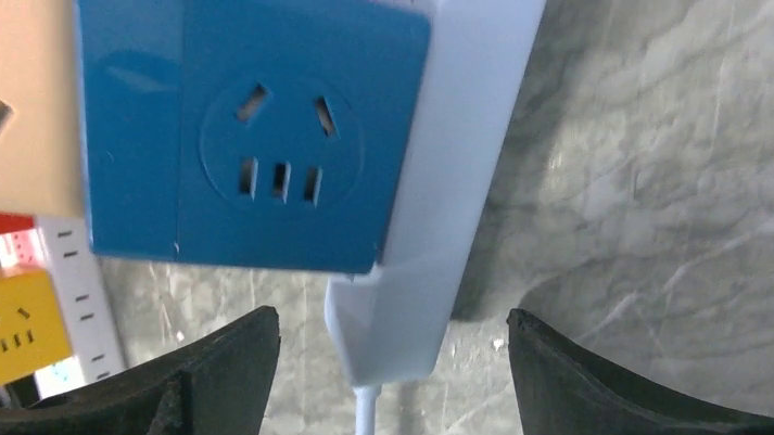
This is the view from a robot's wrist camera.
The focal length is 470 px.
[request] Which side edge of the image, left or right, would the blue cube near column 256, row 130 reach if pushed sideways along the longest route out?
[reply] right
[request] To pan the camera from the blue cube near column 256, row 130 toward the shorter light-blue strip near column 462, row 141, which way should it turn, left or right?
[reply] right
